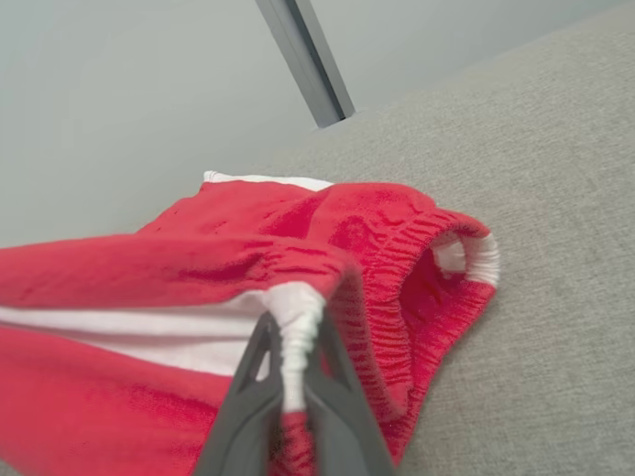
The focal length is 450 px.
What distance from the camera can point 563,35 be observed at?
0.35 m

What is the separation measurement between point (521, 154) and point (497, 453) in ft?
0.52

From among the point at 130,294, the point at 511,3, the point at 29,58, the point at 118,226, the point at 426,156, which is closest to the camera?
the point at 130,294

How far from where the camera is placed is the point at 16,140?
31.39 inches

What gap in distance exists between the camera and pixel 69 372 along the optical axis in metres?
0.14

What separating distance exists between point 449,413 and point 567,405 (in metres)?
0.04

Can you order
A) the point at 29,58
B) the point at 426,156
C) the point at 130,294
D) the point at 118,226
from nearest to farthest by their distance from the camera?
1. the point at 130,294
2. the point at 426,156
3. the point at 29,58
4. the point at 118,226

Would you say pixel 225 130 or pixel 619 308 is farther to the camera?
pixel 225 130

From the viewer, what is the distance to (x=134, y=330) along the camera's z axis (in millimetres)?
126

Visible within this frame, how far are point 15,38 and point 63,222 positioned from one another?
358mm

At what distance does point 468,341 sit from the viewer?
17.0 cm

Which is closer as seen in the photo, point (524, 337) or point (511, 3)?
point (524, 337)

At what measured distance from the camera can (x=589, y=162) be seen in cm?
21.8

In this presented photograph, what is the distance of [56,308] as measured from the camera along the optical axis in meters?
0.14

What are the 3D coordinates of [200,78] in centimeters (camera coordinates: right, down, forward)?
(-18.5, -24.9, 72.1)

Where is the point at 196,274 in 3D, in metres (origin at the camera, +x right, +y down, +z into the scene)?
(-0.032, 0.010, 0.117)

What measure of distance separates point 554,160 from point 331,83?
542 millimetres

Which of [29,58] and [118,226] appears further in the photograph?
[118,226]

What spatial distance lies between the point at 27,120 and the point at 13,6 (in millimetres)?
185

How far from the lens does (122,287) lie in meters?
0.13

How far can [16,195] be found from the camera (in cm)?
87.1

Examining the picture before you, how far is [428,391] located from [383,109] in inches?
11.03

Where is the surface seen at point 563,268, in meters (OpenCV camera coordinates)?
(0.094, 0.012, 0.177)
